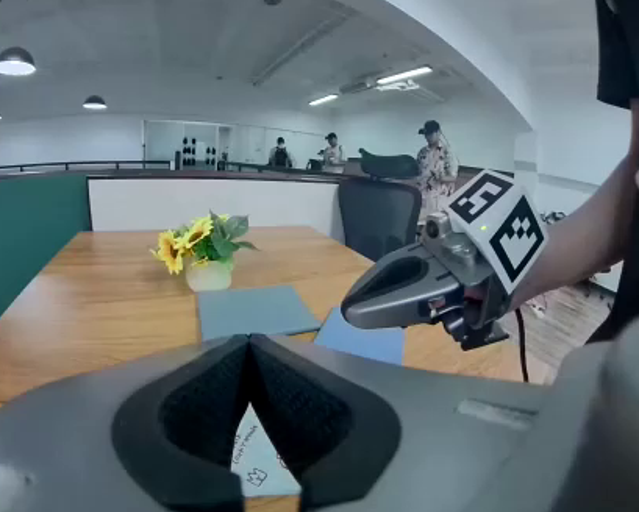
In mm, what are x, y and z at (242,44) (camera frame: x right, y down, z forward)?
(-1114, -3680, 2955)

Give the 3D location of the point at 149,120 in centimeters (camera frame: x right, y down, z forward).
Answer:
(-346.2, -282.4, 353.7)

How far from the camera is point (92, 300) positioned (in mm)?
346

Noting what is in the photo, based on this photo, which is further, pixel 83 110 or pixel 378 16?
pixel 83 110

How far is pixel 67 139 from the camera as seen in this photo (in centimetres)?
265.2

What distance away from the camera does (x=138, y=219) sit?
702 millimetres

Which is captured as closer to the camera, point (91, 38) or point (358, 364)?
point (358, 364)

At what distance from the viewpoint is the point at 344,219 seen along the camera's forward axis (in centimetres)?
118.3

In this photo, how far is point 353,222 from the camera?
1206 millimetres

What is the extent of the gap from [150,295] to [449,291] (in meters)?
0.518

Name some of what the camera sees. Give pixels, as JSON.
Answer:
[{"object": "pouch", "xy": [261, 453]}]

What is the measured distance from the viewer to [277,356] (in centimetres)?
9.3

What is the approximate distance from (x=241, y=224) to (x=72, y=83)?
5.918 metres

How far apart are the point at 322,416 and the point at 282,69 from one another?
17.714ft

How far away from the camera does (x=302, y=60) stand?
3.669 meters

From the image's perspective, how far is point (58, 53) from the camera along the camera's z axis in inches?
57.99

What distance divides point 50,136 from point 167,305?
19.589 ft
